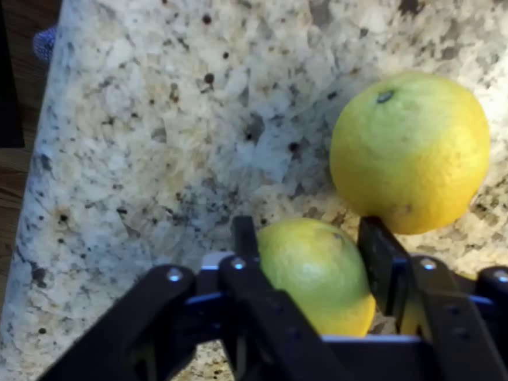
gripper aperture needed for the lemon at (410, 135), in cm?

5.4 cm

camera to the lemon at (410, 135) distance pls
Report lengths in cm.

14.1 cm

